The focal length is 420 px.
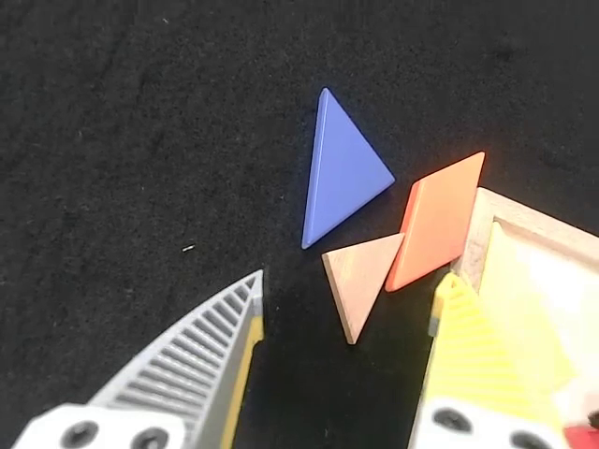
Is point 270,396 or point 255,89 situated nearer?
point 270,396

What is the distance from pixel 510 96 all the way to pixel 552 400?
134 millimetres

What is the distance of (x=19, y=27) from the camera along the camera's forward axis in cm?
16.0

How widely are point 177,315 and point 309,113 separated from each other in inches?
3.77

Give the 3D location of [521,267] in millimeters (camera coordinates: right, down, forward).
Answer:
(97, 20, 179)

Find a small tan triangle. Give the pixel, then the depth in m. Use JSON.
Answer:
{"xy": [362, 280], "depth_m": 0.160}

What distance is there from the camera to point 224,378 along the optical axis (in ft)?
0.317

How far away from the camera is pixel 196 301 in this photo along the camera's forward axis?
15.2cm

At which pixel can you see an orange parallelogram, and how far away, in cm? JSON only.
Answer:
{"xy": [439, 221], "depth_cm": 17.2}

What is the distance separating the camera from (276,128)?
0.174m

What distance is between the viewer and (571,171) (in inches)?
7.86

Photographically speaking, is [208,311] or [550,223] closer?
[208,311]

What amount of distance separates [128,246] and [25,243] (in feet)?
0.108

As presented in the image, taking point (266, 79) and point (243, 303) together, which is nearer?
point (243, 303)

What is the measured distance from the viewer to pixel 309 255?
0.164 metres

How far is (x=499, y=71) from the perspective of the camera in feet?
0.667

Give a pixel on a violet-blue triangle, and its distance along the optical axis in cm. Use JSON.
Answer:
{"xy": [343, 168], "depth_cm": 16.6}

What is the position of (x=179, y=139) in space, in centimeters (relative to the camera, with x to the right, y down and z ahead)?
(-4.2, -3.1, 16.4)

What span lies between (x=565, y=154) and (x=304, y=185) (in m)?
0.129

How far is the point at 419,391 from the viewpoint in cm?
16.2
